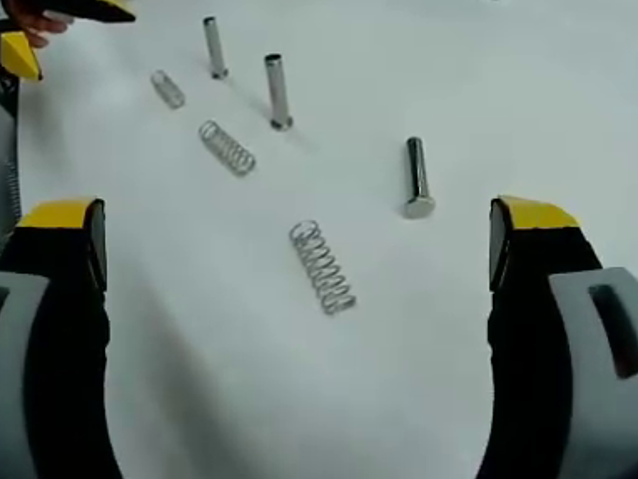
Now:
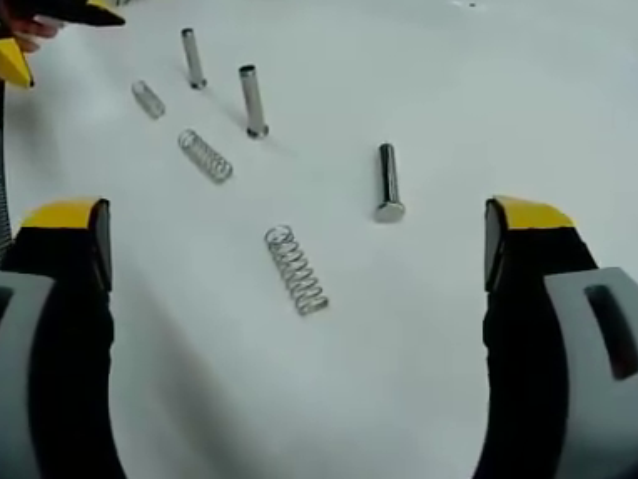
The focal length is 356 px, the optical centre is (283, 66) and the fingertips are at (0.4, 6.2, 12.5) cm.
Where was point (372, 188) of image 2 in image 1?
[400, 182]
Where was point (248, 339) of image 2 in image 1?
[271, 339]
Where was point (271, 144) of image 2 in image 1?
[295, 136]
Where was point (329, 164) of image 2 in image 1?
[355, 157]
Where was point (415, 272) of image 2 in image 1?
[443, 270]
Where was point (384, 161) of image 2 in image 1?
[412, 155]
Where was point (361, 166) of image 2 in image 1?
[389, 159]
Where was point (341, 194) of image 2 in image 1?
[368, 188]
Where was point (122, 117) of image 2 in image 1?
[141, 108]
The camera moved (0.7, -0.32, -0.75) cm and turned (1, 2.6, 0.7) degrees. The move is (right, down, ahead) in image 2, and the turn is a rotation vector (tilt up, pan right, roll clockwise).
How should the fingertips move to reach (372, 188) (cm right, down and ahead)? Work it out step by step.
In image 1: (400, 182)
Lens distortion: too large to triangulate
Estimated depth ≈ 22.5 cm
Right of the camera ≈ 6.0 cm
Down from the camera ≈ 8.2 cm
From the fingertips = (right, down, depth) − fingertips = (6.0, 8.2, 22.5) − (0.4, 6.2, 12.5) = (5.6, 2.0, 10.0) cm
Between the fingers? no
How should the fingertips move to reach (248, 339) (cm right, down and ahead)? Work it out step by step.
In image 1: (271, 339)
Lens distortion: too large to triangulate
Estimated depth ≈ 13.3 cm
Right of the camera ≈ -1.7 cm
Down from the camera ≈ 13.2 cm
From the fingertips = (right, down, depth) − fingertips = (-1.7, 13.2, 13.3) − (0.4, 6.2, 12.5) = (-2.1, 7.0, 0.8) cm
Between the fingers? no
